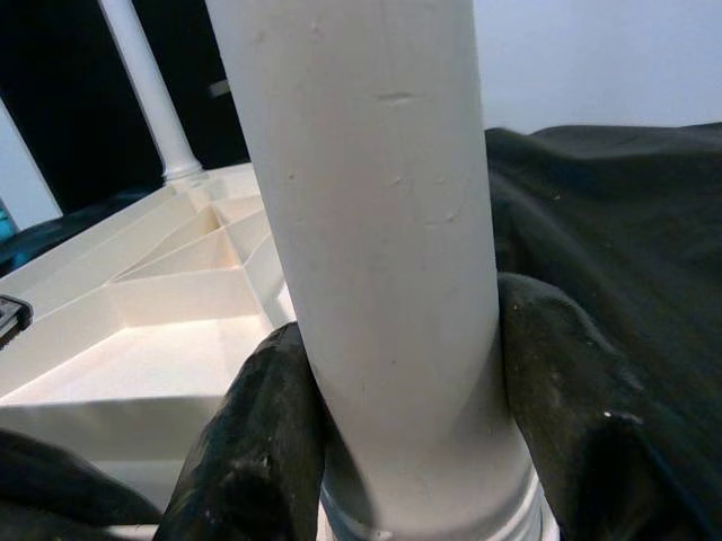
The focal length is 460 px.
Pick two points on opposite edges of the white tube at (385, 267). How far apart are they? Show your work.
True span ≈ 3.3 cm
Opposite edges: (288, 281), (493, 252)
Span in the image = √((493 − 288)² + (281 − 252)²) = 207 px
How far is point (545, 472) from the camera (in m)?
0.07
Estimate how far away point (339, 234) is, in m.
0.06
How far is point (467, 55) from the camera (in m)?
0.06
